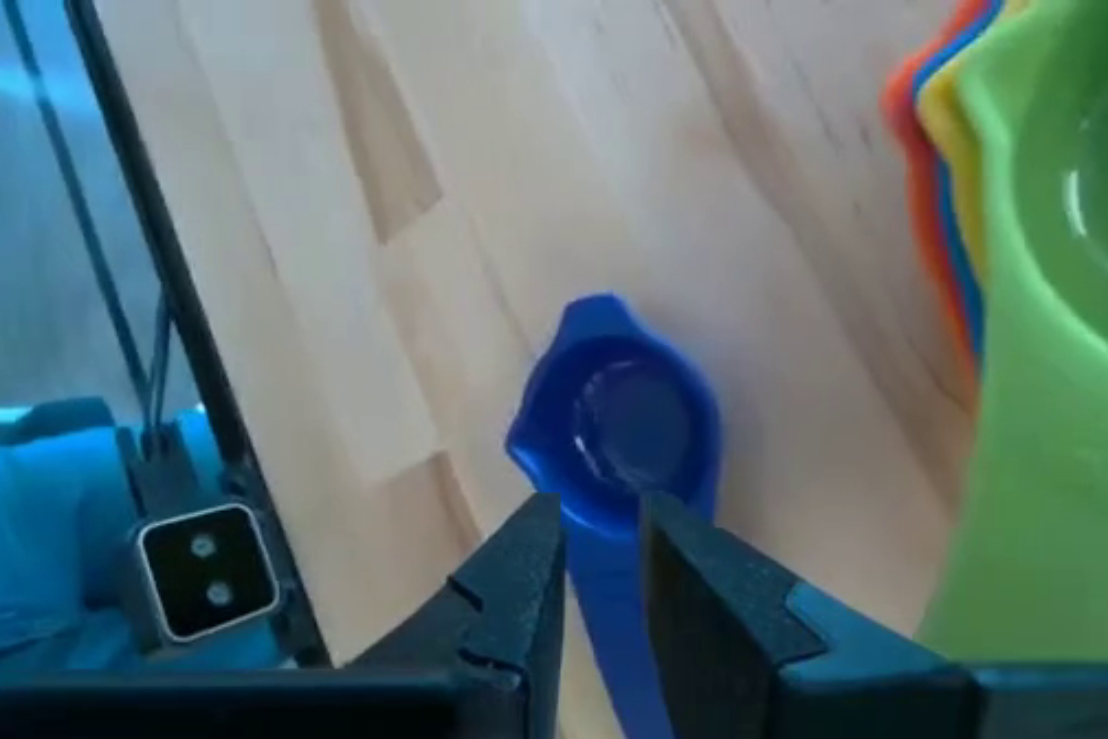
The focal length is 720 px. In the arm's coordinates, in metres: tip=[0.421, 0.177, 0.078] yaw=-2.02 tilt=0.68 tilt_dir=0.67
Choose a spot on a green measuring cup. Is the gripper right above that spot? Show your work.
Green measuring cup: pixel (1089, 550)
Spot straight below the gripper: (779, 454)
Gap right in the picture ≈ 0.059 m
Gap up in the picture ≈ 0.000 m
Picture right, in the arm's axes = (cos(yaw), sin(yaw)) = (cos(-2.02), sin(-2.02)) = (-0.434, -0.901)
Picture up, in the arm's axes = (-sin(yaw), cos(yaw)) = (0.901, -0.434)
Move = gap right × picture right + gap up × picture up = 0.059 × (-0.434, -0.901) + 0.000 × (0.901, -0.434) = (-0.026, -0.053) m
Target = tip + move = (0.421, 0.177) + (-0.026, -0.053) = (0.395, 0.124) m
Length of the move = √((-0.026)² + (-0.053)²) = 0.059 m
Lined up (within 0.02 m)? 0.059 ≥ 0.02, so no
